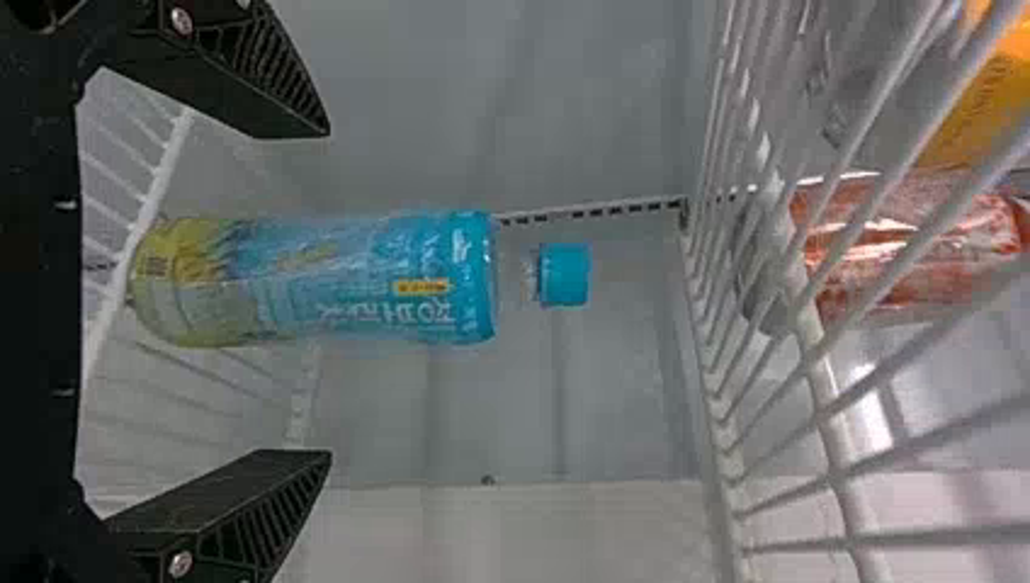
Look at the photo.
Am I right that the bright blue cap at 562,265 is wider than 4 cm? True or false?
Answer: false
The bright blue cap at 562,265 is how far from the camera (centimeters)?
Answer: 24 cm
